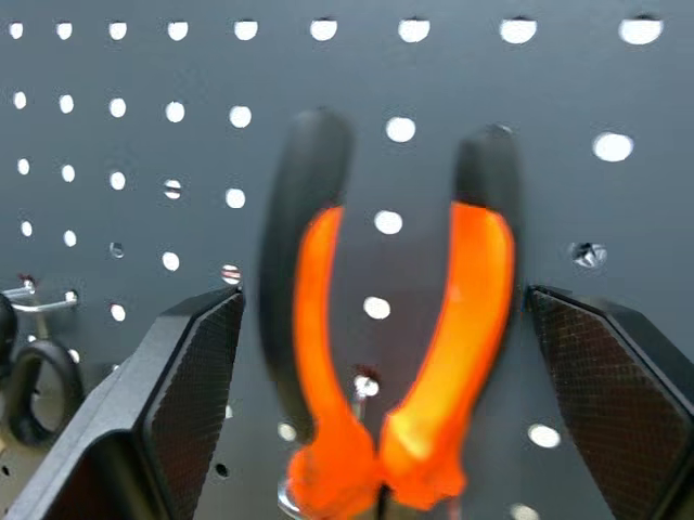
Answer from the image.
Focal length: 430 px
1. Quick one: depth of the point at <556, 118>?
I'd estimate 0.097 m.
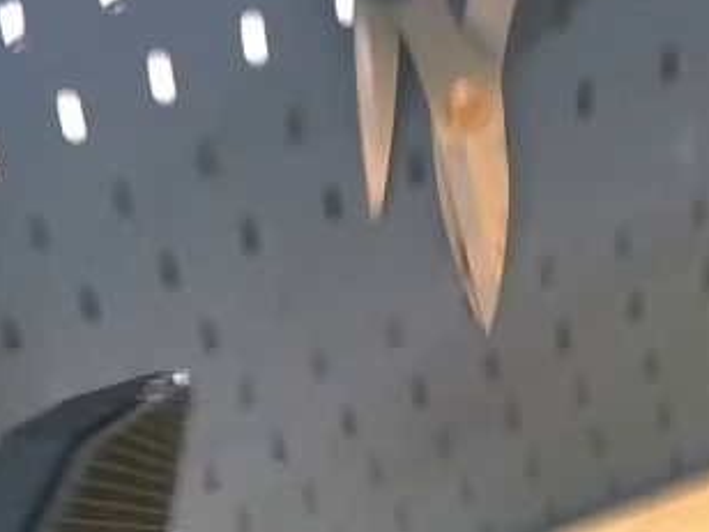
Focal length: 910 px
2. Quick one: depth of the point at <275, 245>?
I'd estimate 0.247 m.
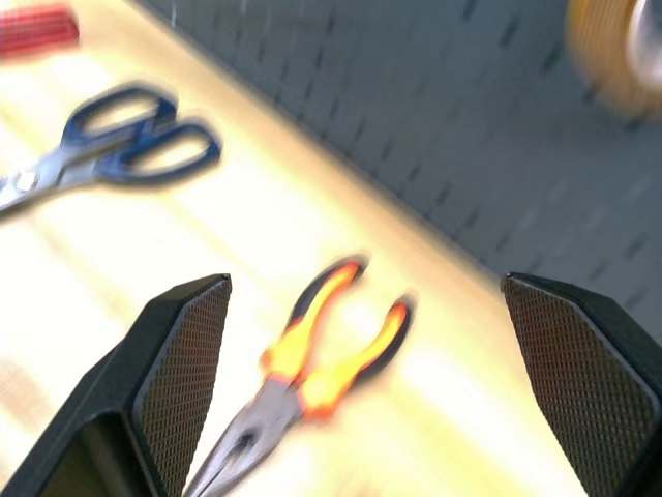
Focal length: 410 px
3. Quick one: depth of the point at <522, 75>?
I'd estimate 0.200 m.
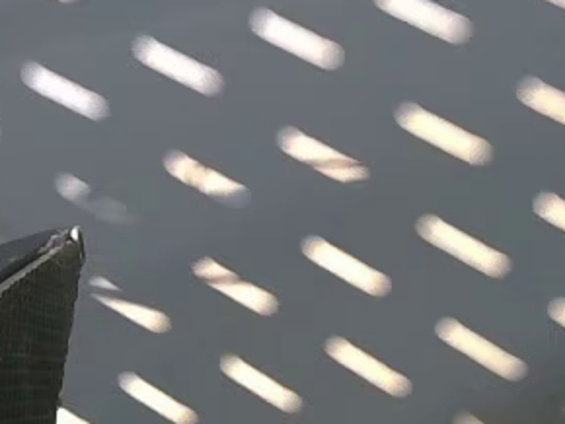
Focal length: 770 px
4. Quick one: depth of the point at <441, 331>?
I'd estimate 0.158 m.
